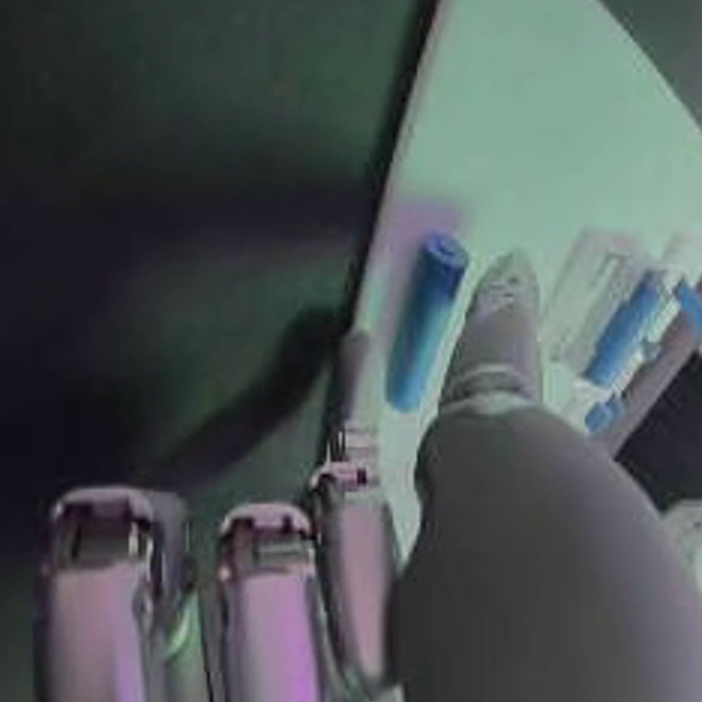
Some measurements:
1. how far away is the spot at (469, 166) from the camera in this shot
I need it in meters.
In camera coordinates, the spot at (469, 166) has a depth of 0.112 m.
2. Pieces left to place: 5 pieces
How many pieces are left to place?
5 pieces
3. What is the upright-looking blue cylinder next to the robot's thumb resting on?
The blue cylinder is resting on a pale, flat surface.
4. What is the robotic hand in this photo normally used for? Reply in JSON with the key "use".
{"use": "gripping and handling objects"}
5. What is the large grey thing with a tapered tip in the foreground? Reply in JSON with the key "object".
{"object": "robot thumb"}
